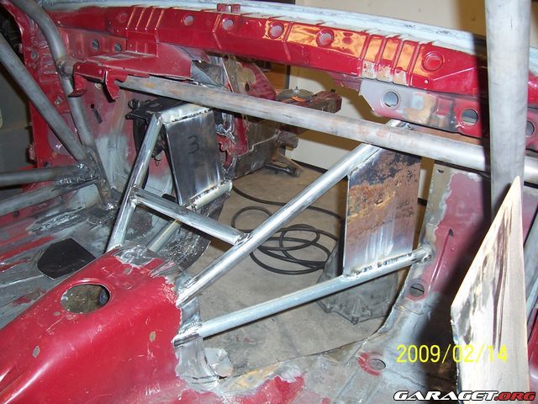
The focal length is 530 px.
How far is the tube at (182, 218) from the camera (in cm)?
113.0
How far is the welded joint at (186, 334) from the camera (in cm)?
108.0
